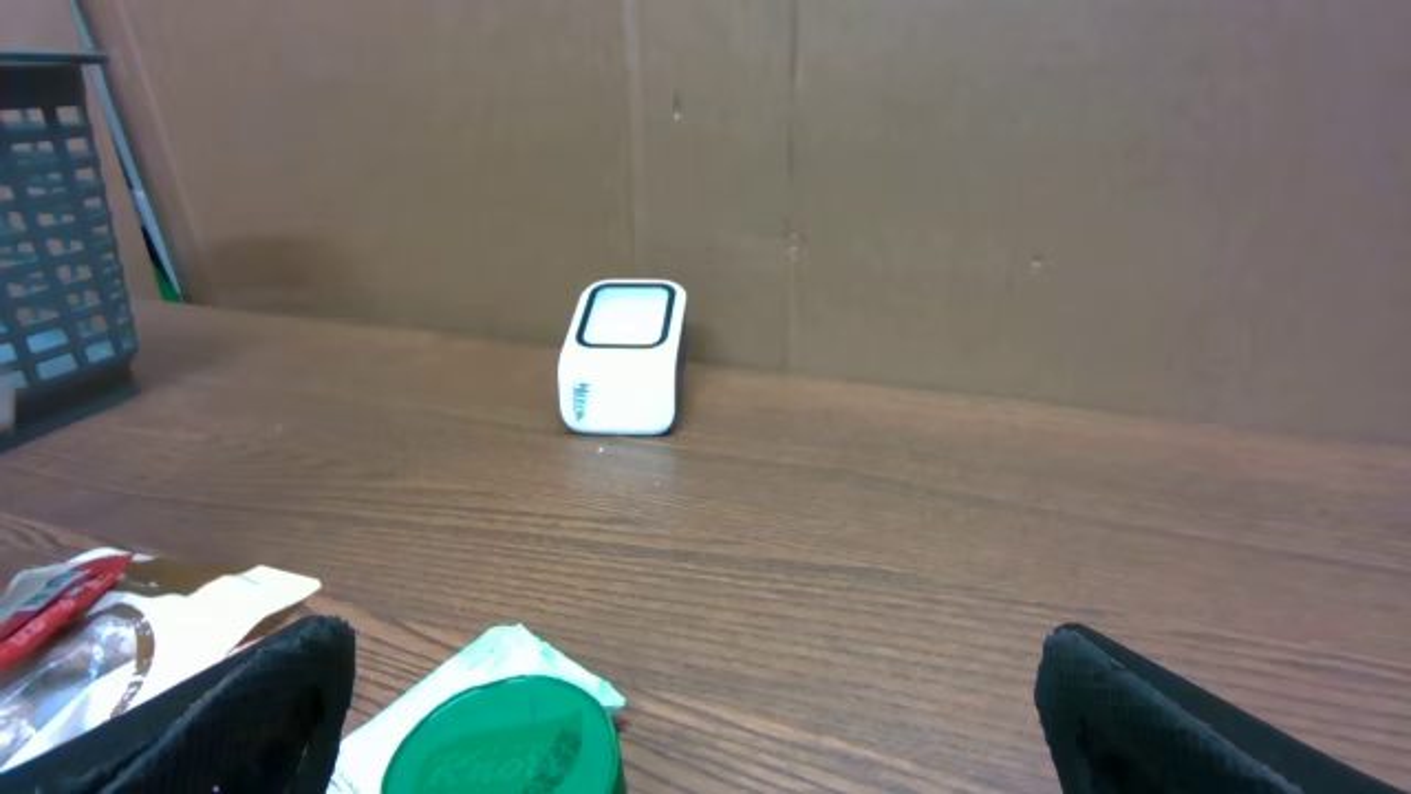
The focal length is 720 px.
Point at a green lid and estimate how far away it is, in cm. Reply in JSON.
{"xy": [516, 737], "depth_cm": 20.9}
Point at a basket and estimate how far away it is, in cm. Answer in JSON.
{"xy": [67, 309], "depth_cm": 56.6}
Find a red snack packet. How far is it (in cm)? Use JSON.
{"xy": [47, 618], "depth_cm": 33.2}
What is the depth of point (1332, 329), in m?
0.493
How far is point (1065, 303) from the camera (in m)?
0.549
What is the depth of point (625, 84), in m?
0.607
